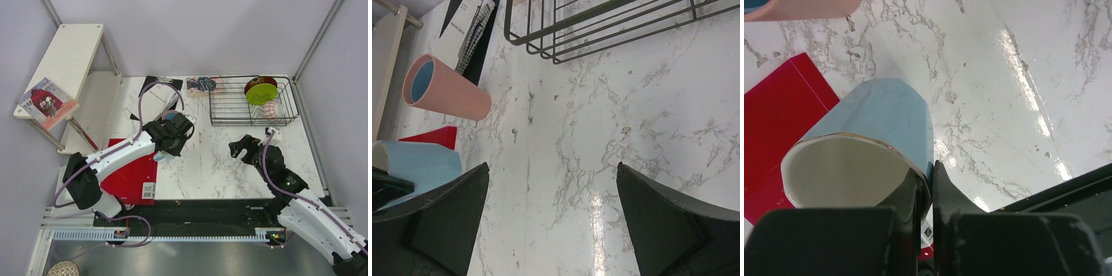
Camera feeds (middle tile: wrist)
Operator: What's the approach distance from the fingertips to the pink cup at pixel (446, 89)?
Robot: About 206 mm, forward only.
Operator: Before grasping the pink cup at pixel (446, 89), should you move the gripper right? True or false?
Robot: false
